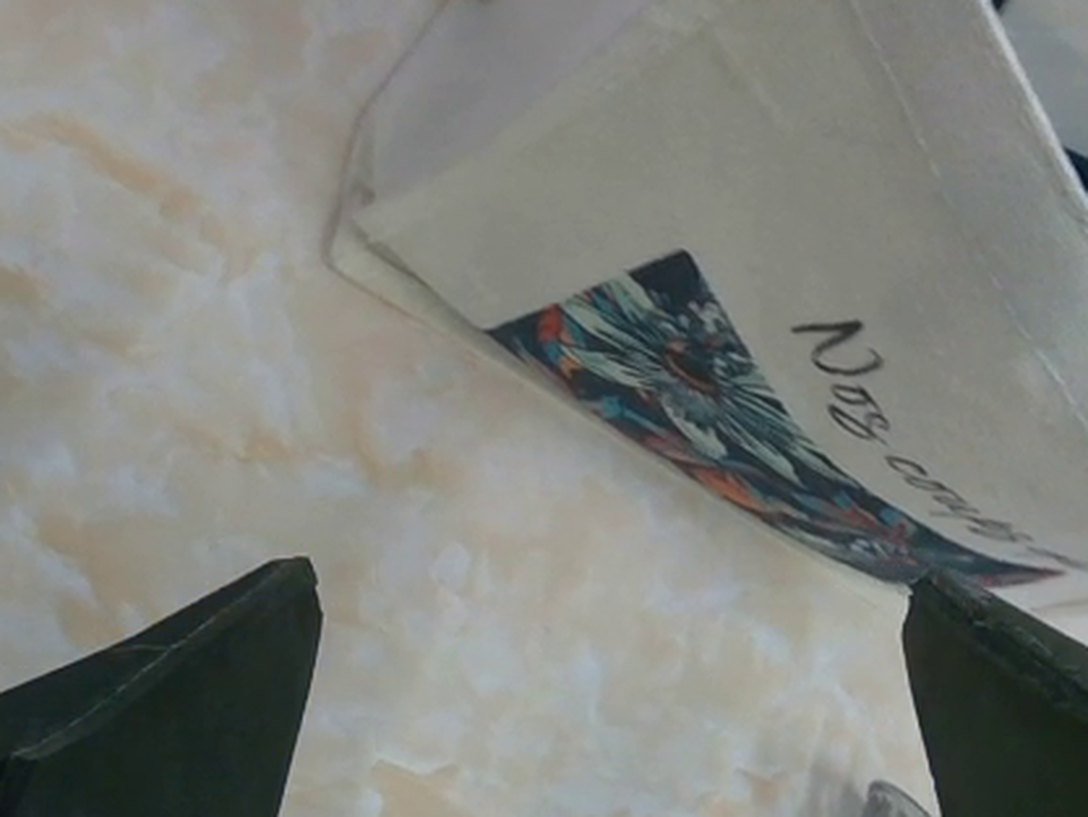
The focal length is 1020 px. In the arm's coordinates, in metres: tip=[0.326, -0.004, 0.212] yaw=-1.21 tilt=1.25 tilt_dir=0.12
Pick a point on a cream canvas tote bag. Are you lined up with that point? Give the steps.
Cream canvas tote bag: pixel (846, 173)
Going straight down, the gripper lands at: (230, 688)
Offset right in the picture ~ 0.049 m
Offset up in the picture ~ 0.083 m
Picture right, in the arm's axes = (cos(yaw), sin(yaw)) = (cos(-1.21), sin(-1.21)) = (0.353, -0.936)
Picture up, in the arm's axes = (-sin(yaw), cos(yaw)) = (0.936, 0.353)
Move = offset right * picture right + offset up * picture up = 0.049 * (0.353, -0.936) + 0.083 * (0.936, 0.353) = (0.095, -0.017) m
New position = tip + move = (0.326, -0.004) + (0.095, -0.017) = (0.421, -0.021) m
Distance to move = sqrt(0.095**2 + (-0.017)**2) = 0.097 m
Lined up (within 0.02 m)? 0.097 >= 0.02, so no
